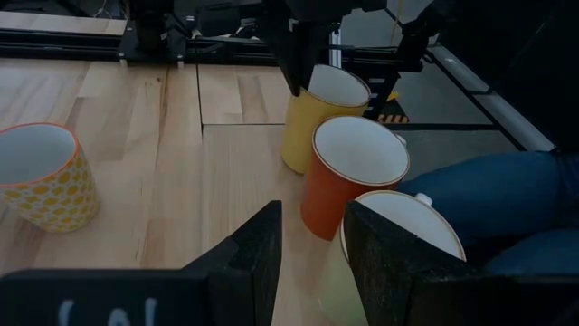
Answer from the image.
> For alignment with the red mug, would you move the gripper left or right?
My answer: right.
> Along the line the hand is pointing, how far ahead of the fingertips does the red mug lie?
Something like 15.0 centimeters.
